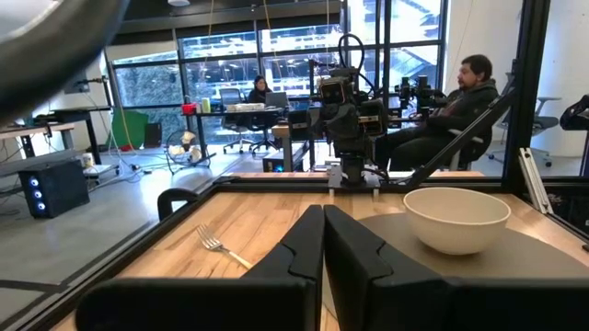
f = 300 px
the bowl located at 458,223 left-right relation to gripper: right
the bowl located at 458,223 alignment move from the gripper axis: right by 8.6 inches, down by 6.3 inches
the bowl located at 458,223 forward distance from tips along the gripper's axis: 10.7 inches
